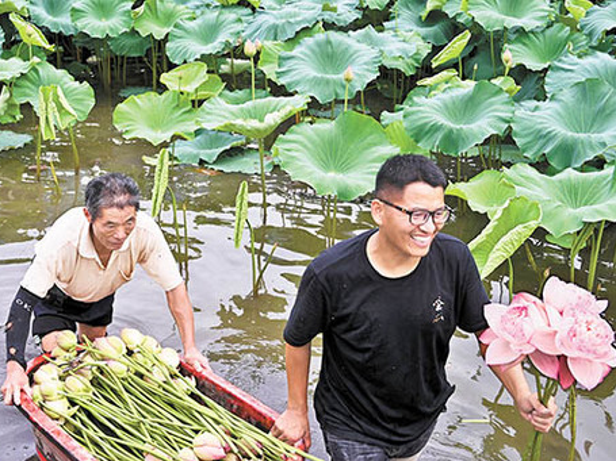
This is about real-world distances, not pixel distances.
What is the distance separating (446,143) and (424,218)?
2.14 m

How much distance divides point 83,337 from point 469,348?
1798 millimetres

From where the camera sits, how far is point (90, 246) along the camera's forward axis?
3.03m

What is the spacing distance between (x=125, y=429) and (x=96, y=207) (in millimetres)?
730

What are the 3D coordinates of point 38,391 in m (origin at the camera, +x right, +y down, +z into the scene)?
(-0.91, 0.54, 2.77)

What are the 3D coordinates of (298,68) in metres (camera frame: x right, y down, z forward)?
(-0.06, -1.00, 5.13)

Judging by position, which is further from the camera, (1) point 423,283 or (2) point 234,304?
(2) point 234,304

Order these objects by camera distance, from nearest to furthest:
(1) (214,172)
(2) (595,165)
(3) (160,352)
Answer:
(3) (160,352) → (2) (595,165) → (1) (214,172)

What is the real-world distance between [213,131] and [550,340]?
336 cm

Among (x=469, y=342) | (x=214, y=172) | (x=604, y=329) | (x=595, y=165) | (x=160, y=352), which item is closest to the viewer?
(x=604, y=329)

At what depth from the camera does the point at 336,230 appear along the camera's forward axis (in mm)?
5014

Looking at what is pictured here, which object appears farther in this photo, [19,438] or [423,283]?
[19,438]

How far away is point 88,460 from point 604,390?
225 centimetres

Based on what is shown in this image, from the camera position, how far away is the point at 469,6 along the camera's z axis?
18.8ft

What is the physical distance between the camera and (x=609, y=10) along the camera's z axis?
19.0 ft

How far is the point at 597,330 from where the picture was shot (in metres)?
2.09

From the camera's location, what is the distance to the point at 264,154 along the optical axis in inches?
208

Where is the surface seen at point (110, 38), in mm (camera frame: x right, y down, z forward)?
(-1676, -1631, 6884)

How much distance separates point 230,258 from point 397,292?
251cm

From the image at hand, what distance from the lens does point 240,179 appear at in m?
5.73

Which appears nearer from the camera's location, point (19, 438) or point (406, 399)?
point (406, 399)

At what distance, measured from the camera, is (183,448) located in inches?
100

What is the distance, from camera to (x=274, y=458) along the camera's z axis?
2574 millimetres
